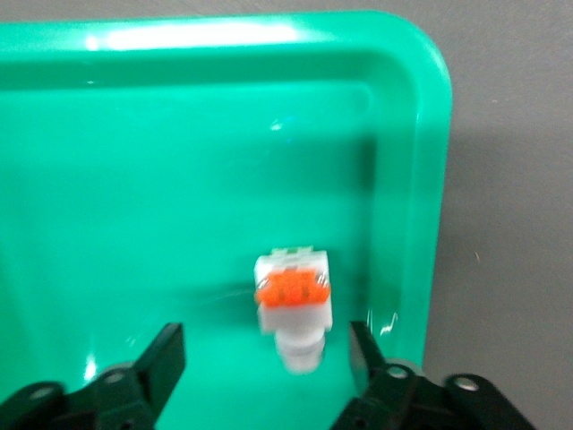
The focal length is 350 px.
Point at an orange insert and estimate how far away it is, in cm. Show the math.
Location: (291, 287)
Opposite edges: (261, 288), (329, 288)
Size in the image = 329 - 261 = 68 px
Physical size ≈ 3.3 cm
Depth = focal length * physical size / size in the image = 350 * 3.3 / 68 = 17.0 cm
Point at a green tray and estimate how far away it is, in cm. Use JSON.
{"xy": [177, 148], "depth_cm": 17.3}
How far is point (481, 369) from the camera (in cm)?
21.2
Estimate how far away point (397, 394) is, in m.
0.098
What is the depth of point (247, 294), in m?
0.198
